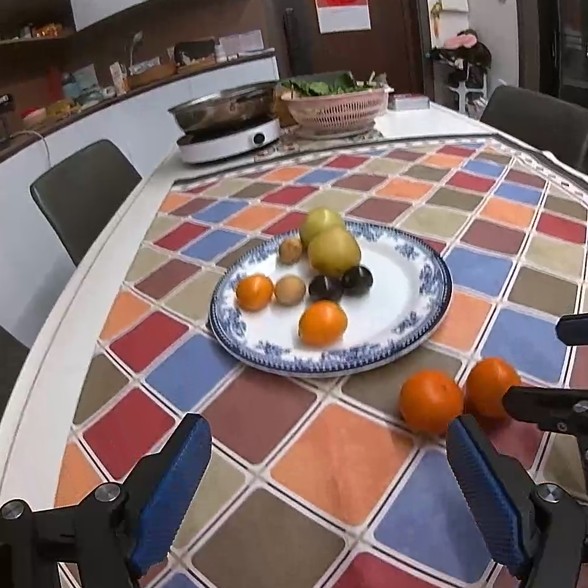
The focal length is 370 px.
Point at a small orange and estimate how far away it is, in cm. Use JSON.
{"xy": [255, 292], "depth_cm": 31.6}
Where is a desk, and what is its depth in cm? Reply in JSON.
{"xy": [33, 376], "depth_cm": 30.6}
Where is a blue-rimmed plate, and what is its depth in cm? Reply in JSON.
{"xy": [395, 328], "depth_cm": 28.0}
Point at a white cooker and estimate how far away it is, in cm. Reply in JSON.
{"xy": [226, 146], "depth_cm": 68.6}
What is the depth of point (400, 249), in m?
0.360
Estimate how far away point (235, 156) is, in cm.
74.7
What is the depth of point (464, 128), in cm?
75.3
